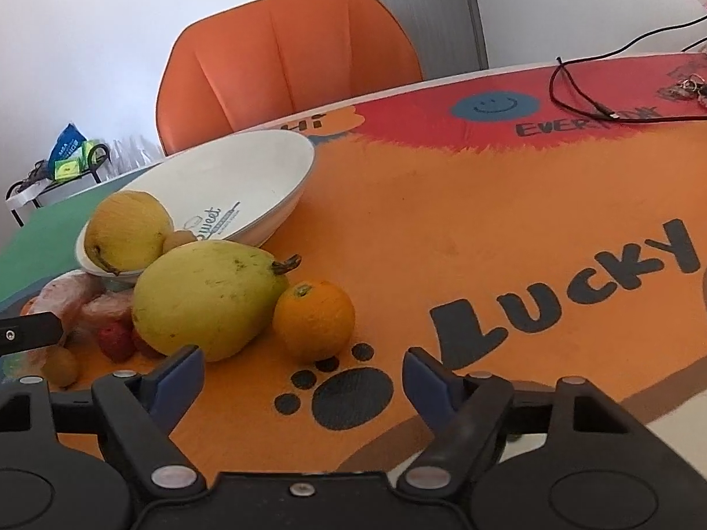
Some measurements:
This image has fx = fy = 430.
Which direction, right or left, would a robot push the small orange at 313,315 to get it to the yellow pear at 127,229?

left

I need to know whether the small orange at 313,315 is narrow enough for fingers that open to 0.02 metres. Is it?

no

depth relative to the camera, the small orange at 313,315 vs the white bowl at 233,187: farther or closer?

closer

Direction in the image for moving the small orange at 313,315 to the yellow pear? Answer up or down.

up

quick one: in the image, would the small orange at 313,315 go down or up to get to the white bowl at 233,187?

up

